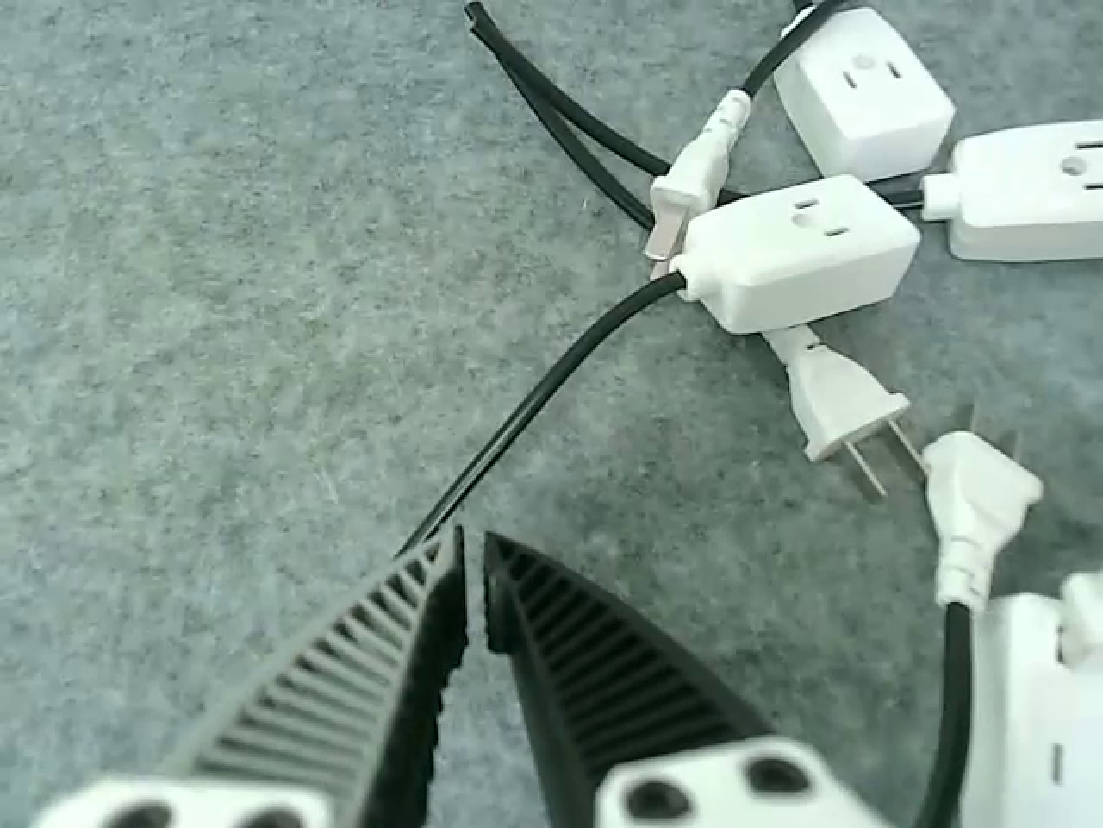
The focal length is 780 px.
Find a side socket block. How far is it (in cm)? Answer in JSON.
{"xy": [1034, 187], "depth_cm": 18.9}
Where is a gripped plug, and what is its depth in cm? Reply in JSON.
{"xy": [974, 492], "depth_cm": 16.7}
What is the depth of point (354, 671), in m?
0.09
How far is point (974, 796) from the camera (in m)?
0.15
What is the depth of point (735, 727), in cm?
8.3
